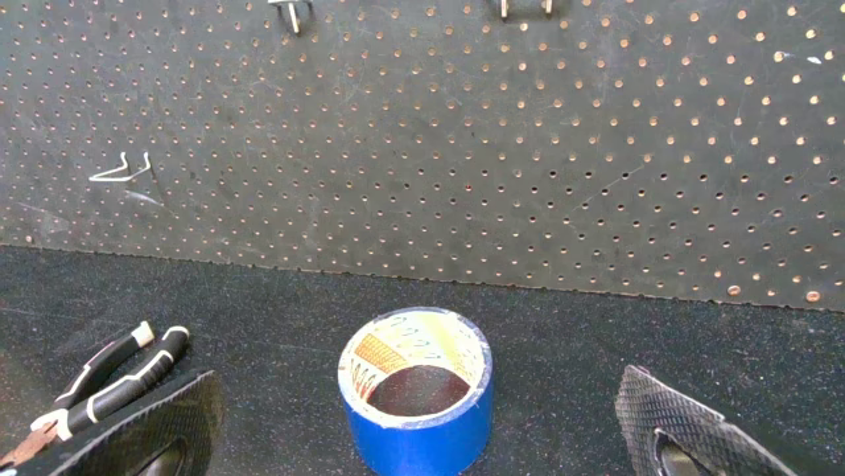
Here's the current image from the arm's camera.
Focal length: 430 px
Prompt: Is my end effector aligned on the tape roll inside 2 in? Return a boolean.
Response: false

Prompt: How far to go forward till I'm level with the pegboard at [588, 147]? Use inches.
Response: 9.3 in

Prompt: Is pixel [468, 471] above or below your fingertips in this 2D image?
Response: below

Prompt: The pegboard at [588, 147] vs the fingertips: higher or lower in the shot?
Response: higher

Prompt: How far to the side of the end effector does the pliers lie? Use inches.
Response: 9.2 in left

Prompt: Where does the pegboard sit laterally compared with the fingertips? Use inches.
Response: 4.6 in right

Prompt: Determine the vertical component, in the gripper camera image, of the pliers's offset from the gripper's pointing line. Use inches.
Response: 6.5 in down

